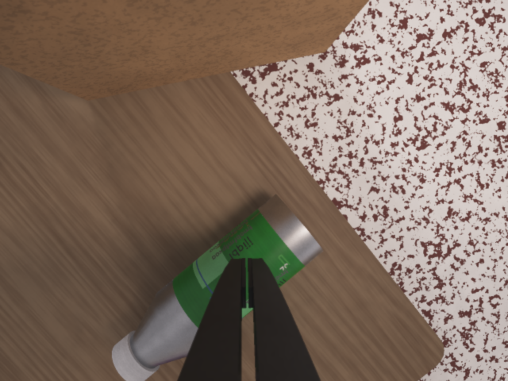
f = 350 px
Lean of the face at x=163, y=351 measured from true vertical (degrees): 67°
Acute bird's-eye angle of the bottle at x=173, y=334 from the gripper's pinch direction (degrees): 39°
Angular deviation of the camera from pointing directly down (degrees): 6°
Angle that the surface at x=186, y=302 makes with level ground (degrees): 29°
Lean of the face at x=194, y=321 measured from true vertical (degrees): 88°
